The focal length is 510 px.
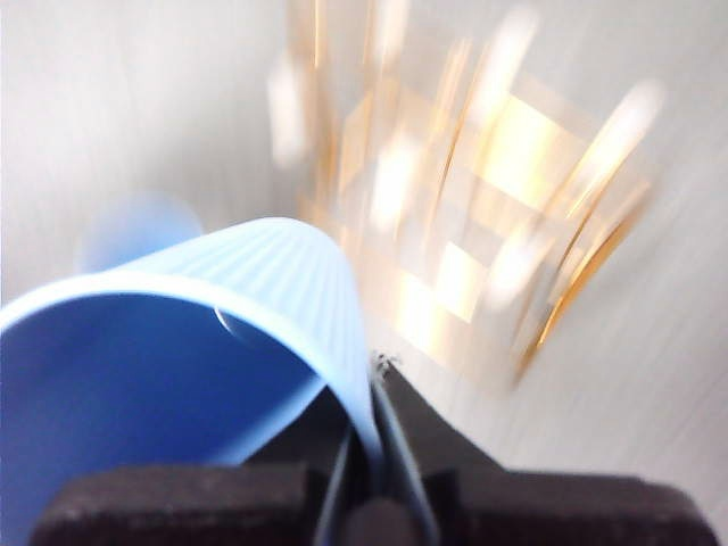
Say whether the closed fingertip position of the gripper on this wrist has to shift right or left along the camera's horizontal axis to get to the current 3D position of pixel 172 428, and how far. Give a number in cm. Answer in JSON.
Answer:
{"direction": "left", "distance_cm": 6.5}

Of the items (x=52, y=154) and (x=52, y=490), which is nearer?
(x=52, y=490)

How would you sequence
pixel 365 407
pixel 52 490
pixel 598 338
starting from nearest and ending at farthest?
1. pixel 365 407
2. pixel 52 490
3. pixel 598 338

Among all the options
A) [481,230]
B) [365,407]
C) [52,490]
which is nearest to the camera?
[365,407]

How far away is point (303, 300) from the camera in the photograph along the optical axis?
0.163m

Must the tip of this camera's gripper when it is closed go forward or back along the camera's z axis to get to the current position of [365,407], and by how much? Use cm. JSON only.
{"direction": "back", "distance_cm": 2.9}

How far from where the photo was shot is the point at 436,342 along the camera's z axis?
1.332ft

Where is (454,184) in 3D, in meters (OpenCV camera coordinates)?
(0.071, -0.076, 0.450)

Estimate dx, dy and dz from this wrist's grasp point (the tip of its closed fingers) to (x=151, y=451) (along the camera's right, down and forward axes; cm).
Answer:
(-6.7, 2.9, 2.2)

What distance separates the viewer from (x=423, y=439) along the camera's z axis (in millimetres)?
90

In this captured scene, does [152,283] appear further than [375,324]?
No

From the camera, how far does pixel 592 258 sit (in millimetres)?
416

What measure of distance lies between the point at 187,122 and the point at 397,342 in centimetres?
29.4

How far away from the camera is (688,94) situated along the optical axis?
45.8 centimetres

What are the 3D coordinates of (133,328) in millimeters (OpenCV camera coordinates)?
(-78, 19, 168)

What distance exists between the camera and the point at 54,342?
13.6cm

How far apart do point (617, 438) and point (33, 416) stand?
367 millimetres

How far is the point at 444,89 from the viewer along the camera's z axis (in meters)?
0.481

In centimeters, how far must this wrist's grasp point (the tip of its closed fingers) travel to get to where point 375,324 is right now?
28.2

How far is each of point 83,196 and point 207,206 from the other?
11.9cm

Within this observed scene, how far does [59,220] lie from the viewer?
47.2cm

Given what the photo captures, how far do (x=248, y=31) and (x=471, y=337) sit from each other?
37.2 centimetres

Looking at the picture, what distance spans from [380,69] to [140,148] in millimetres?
240

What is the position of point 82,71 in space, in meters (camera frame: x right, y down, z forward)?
(-0.293, -0.202, 0.520)

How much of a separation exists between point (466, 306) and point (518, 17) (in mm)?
290

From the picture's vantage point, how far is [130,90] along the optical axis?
0.508 meters

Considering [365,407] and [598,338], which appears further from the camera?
[598,338]
